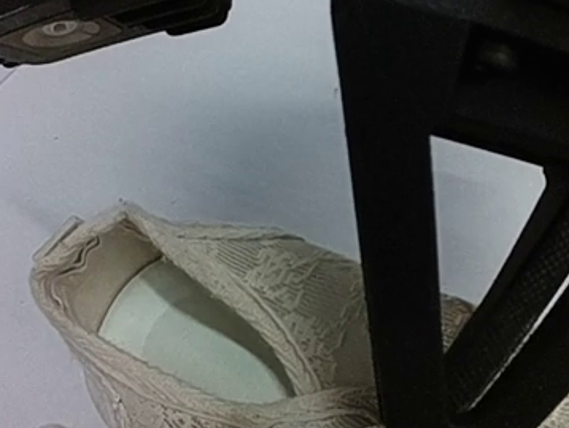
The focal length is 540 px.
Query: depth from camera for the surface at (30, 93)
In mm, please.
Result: Looks like 396 millimeters.
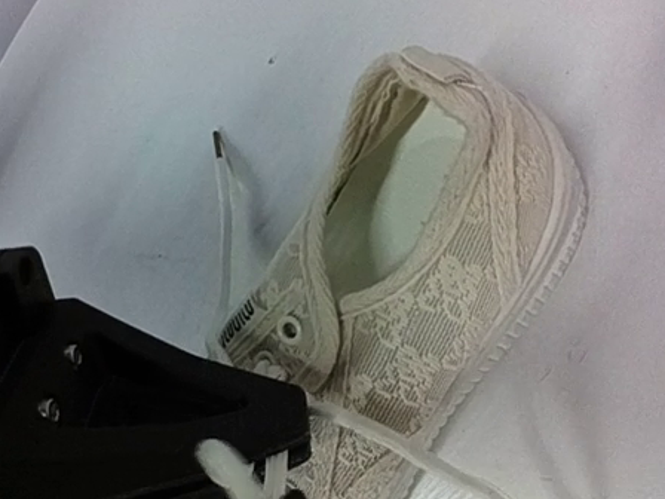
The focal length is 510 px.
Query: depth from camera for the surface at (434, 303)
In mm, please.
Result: Looks like 128 millimeters.
